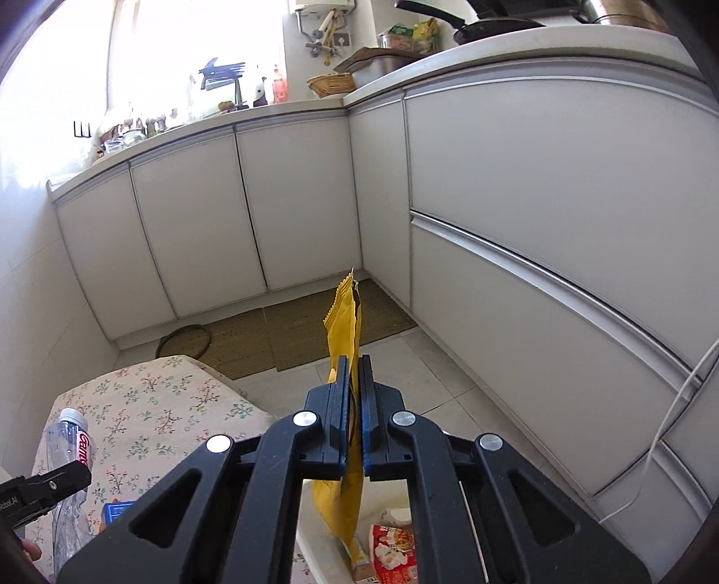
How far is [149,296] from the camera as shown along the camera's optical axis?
2.840ft

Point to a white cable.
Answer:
[659,432]

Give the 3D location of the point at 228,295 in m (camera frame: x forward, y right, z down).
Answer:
(1.003, -0.488, -0.007)

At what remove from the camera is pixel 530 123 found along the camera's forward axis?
28.3 centimetres

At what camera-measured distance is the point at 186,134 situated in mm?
669

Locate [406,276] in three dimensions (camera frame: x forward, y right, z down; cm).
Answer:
(82.1, 15.5, -6.1)

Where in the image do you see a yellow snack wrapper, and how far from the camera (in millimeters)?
(344, 324), 140 millimeters

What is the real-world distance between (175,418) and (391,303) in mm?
856

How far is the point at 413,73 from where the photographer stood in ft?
1.430

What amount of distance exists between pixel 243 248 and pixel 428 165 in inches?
27.46

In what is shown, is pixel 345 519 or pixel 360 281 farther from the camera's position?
pixel 360 281

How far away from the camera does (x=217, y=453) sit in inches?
2.37

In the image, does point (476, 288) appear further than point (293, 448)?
Yes

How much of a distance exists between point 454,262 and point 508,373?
0.875ft

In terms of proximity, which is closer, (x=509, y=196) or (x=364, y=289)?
(x=509, y=196)

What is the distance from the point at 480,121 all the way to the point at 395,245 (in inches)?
19.30

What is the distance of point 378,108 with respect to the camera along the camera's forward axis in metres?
0.656

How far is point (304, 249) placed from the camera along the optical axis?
3.402 feet

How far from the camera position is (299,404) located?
69.5 cm

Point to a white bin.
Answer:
[324, 553]
